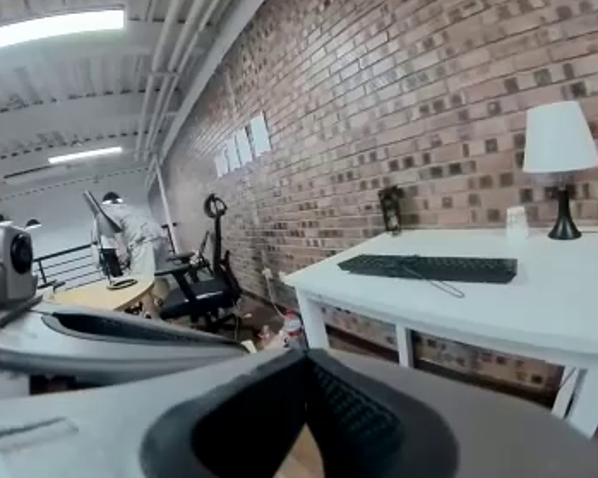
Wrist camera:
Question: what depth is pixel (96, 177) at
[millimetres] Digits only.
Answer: 4291

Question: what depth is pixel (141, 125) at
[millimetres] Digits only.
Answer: 3484

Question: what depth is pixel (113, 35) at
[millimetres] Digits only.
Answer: 1675

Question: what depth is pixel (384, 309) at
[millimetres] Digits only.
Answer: 515

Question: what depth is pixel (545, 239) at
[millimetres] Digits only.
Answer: 568

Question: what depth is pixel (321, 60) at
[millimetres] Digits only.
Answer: 1182

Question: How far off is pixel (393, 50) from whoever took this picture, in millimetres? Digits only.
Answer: 875

